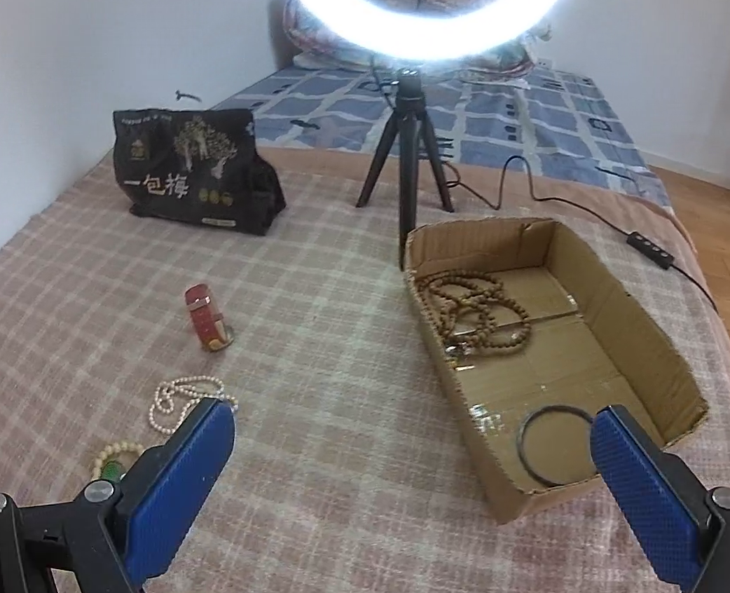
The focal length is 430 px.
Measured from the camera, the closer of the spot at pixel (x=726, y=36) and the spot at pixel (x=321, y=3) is the spot at pixel (x=321, y=3).
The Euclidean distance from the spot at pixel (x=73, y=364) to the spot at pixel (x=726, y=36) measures two hundred seven centimetres.
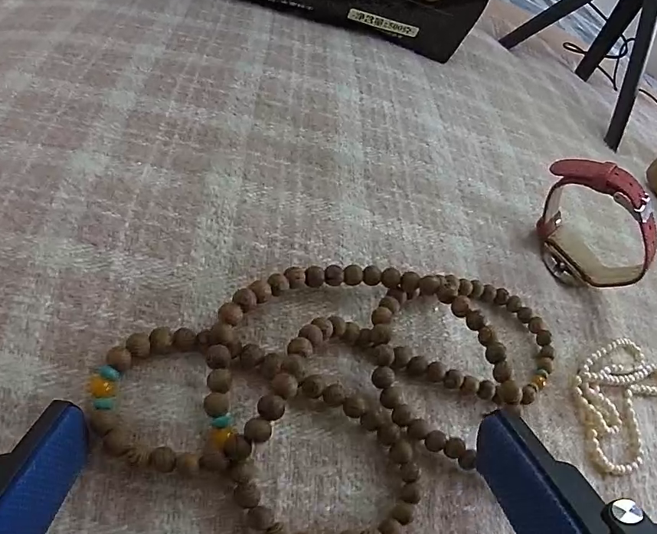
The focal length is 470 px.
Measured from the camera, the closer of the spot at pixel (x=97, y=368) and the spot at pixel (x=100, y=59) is the spot at pixel (x=97, y=368).
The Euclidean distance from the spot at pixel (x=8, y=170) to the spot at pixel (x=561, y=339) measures twenty-three centimetres.
